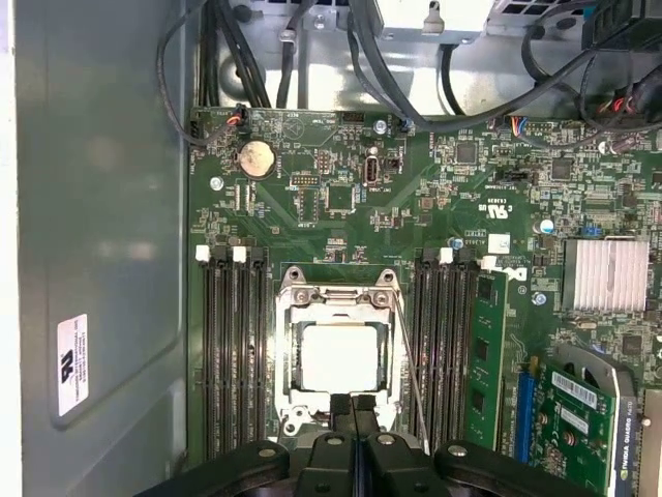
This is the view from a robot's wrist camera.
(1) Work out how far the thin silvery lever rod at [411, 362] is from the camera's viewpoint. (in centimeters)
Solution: about 24.4 centimeters
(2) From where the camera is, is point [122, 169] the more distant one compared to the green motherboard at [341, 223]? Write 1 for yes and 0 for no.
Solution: 0
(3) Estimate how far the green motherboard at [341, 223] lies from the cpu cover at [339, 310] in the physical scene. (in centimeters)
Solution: about 5.1 centimeters
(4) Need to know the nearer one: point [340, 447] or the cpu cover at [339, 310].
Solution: point [340, 447]
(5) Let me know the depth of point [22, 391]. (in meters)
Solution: about 0.098 meters
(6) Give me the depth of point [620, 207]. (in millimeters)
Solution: about 246 millimeters
